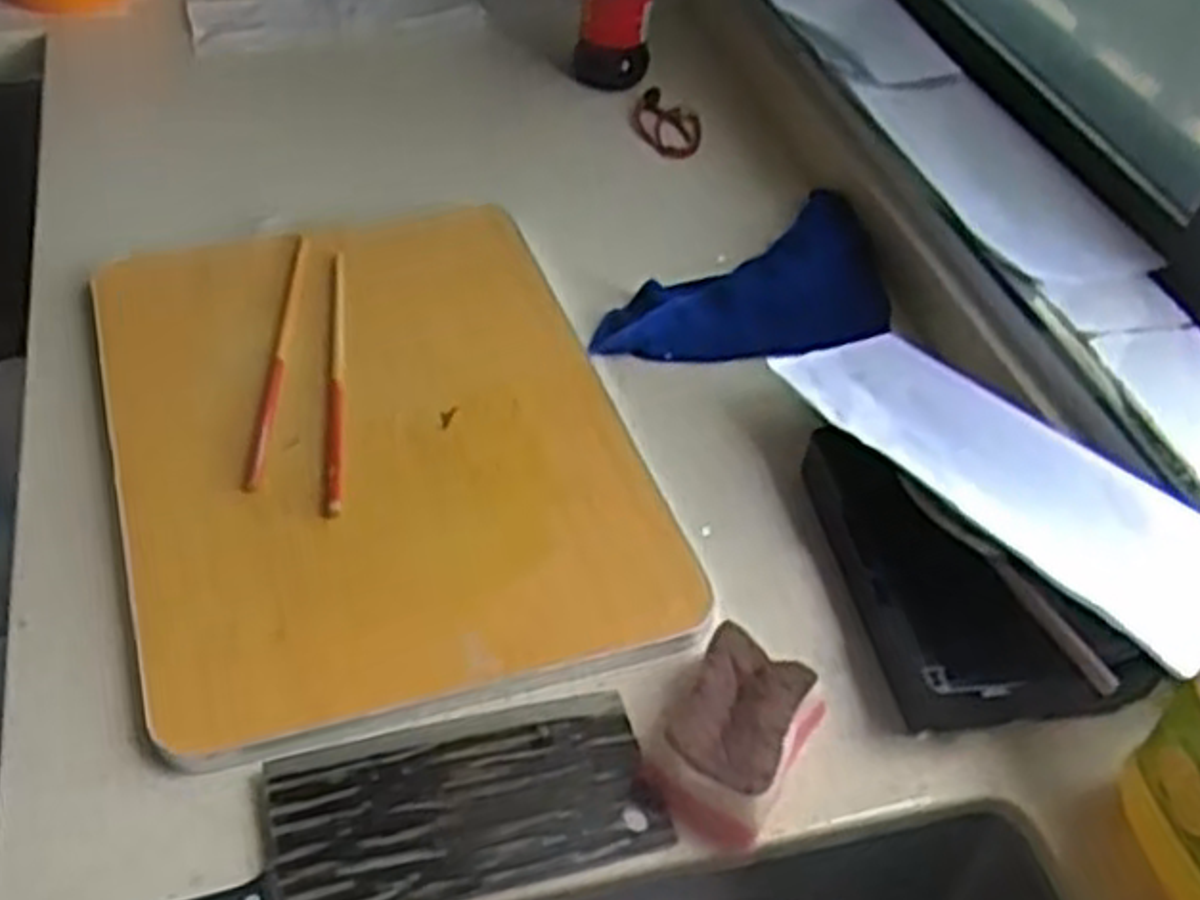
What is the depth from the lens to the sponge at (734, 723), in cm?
60.0
